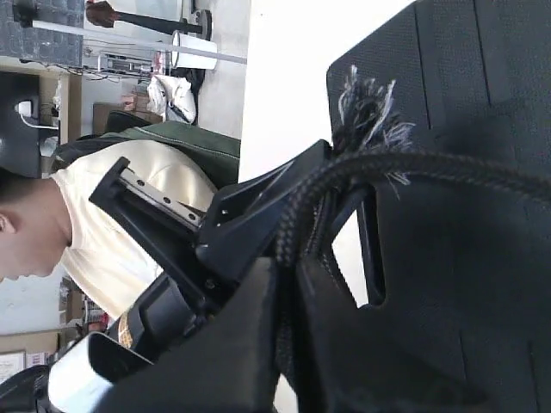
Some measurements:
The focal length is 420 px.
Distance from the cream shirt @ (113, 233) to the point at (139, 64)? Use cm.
413.6 centimetres
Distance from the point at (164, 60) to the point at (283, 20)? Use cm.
401.5 centimetres
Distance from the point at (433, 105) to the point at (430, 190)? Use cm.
4.7 centimetres
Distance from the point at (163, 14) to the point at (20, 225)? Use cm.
428.4 centimetres
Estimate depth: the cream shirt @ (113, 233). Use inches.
31.4 inches
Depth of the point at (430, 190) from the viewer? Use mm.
239 millimetres
